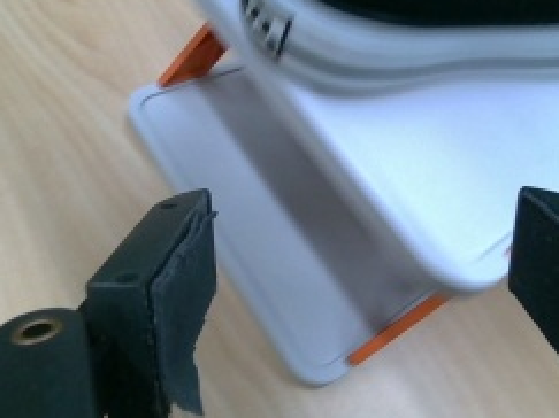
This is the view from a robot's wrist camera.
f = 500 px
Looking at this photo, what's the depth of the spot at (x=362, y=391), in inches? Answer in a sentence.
The range from the camera to the spot at (x=362, y=391) is 12.2 inches.
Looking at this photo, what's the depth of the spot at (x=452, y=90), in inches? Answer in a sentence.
The range from the camera to the spot at (x=452, y=90) is 7.6 inches.
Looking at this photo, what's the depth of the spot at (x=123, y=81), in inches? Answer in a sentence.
The range from the camera to the spot at (x=123, y=81) is 14.8 inches.
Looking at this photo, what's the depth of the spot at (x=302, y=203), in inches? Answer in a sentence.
The range from the camera to the spot at (x=302, y=203) is 14.1 inches.
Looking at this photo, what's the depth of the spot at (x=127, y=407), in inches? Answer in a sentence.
The range from the camera to the spot at (x=127, y=407) is 2.9 inches.
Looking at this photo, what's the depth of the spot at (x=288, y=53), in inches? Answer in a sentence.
The range from the camera to the spot at (x=288, y=53) is 6.8 inches.
